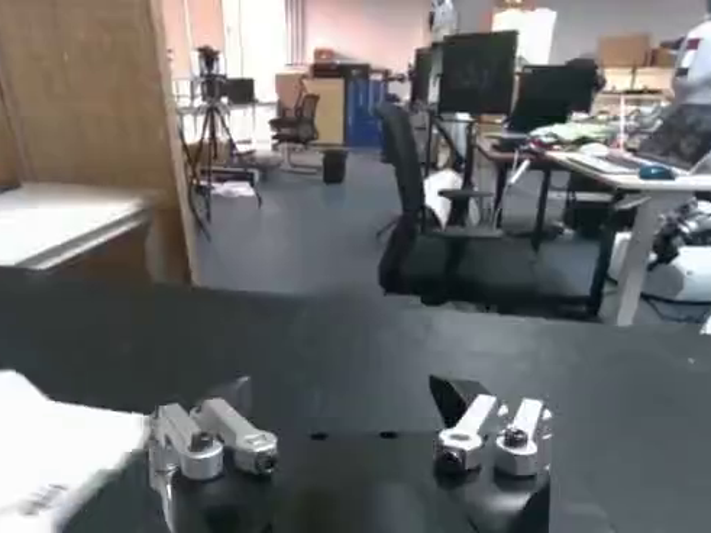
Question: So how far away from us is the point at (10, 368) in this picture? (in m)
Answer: approx. 0.45 m

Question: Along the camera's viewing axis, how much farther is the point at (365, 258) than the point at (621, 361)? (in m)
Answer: approx. 2.68 m

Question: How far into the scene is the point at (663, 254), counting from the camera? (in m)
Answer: approx. 1.71 m

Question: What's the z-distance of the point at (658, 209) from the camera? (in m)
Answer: approx. 1.45 m

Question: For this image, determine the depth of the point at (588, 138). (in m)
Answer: approx. 1.96 m

